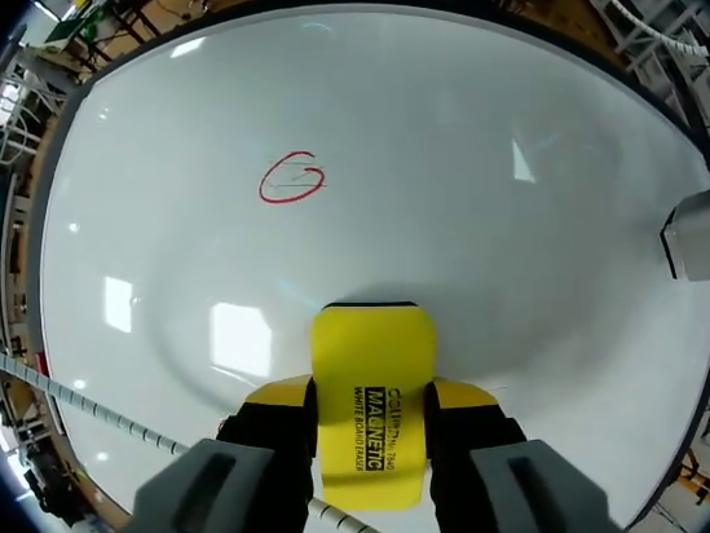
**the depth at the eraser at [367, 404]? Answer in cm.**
Around 9.2 cm.

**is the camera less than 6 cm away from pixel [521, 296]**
No.

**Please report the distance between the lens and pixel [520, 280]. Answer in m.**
Around 0.122 m.

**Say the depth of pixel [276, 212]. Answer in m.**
Around 0.135 m.

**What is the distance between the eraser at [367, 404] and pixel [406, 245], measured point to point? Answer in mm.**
Around 74 mm.

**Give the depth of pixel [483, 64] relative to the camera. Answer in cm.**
Around 12.7 cm.

